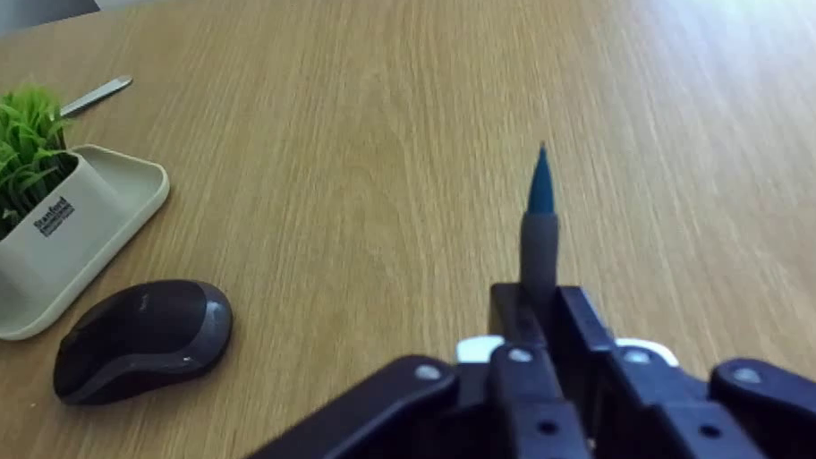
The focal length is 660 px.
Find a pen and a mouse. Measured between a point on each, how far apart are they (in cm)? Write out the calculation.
Pen: at (539, 242), depth ≈ 15.6 cm
Mouse: at (144, 338), depth ≈ 31.8 cm
Gap in the image plane ≈ 17.0 cm
Depth gap = 31.8 − 15.6 = 16.2 cm
Total distance = √(gap in the image plane² + depth gap²) = √(17.0² + 16.2²) = 23.5 cm
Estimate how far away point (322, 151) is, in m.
0.405
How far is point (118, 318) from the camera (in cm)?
32.5
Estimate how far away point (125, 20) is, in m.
0.600
